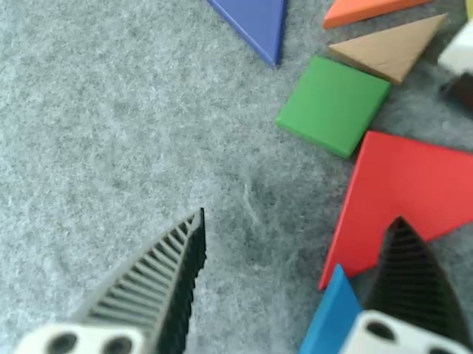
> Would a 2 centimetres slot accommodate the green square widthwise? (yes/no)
no
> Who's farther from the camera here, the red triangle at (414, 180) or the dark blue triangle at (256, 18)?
dark blue triangle
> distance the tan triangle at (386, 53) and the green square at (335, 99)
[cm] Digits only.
2.8
